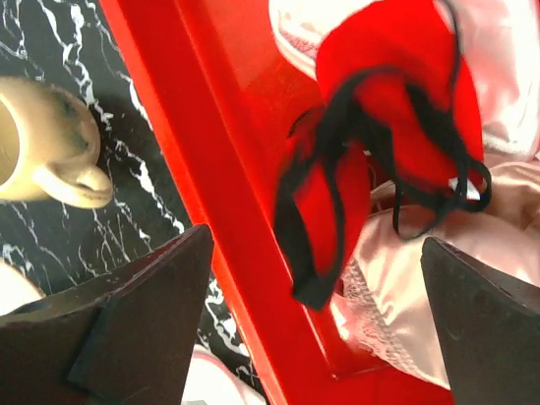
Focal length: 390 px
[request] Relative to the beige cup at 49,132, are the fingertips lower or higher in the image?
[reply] lower
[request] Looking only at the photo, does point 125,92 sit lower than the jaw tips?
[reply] no
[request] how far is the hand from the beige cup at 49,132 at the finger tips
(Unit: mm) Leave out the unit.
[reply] 253
